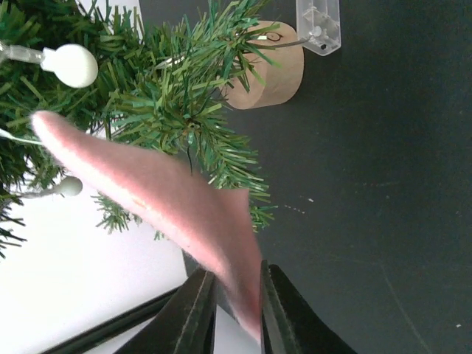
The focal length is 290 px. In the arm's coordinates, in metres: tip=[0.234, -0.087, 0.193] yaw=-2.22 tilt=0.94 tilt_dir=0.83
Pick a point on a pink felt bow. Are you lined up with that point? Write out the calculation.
Pink felt bow: at (205, 219)
Where the gripper would land if lowered vertically: (239, 279)
Error right in the picture ~ -0.009 m
Error up in the picture ~ 0.021 m
Picture right, in the arm's axes = (cos(yaw), sin(yaw)) = (cos(-2.22), sin(-2.22)) = (-0.605, -0.797)
Picture up, in the arm's axes = (-sin(yaw), cos(yaw)) = (0.797, -0.605)
Move = error right * picture right + error up * picture up = -0.009 * (-0.605, -0.797) + 0.021 * (0.797, -0.605) = (0.022, -0.006) m
New position = tip + move = (0.234, -0.087) + (0.022, -0.006) = (0.256, -0.093) m
Length of the move = sqrt(0.022**2 + (-0.006)**2) = 0.023 m
Lined up (within 0.02 m)? 0.023 >= 0.02, so no
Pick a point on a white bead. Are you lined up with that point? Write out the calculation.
White bead: at (74, 66)
Where the gripper would land if lowered vertically: (239, 279)
Error right in the picture ~ -0.065 m
Error up in the picture ~ 0.067 m
Picture right, in the arm's axes = (cos(yaw), sin(yaw)) = (cos(-2.22), sin(-2.22)) = (-0.605, -0.797)
Picture up, in the arm's axes = (-sin(yaw), cos(yaw)) = (0.797, -0.605)
Move = error right * picture right + error up * picture up = -0.065 * (-0.605, -0.797) + 0.067 * (0.797, -0.605) = (0.093, 0.011) m
New position = tip + move = (0.234, -0.087) + (0.093, 0.011) = (0.327, -0.076) m
Length of the move = sqrt(0.093**2 + 0.011**2) = 0.094 m
Lined up (within 0.02 m)? 0.094 >= 0.02, so no
